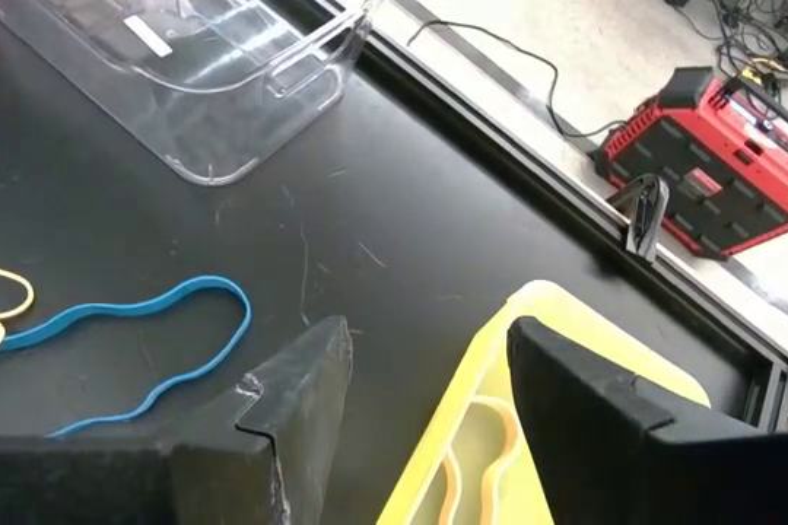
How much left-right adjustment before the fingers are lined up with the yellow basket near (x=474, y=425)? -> 1.5 inches right
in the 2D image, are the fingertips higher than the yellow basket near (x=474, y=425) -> Yes
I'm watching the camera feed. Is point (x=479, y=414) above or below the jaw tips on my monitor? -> Below
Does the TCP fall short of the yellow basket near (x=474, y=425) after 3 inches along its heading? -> Yes
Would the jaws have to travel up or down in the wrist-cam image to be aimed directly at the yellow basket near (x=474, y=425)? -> Down
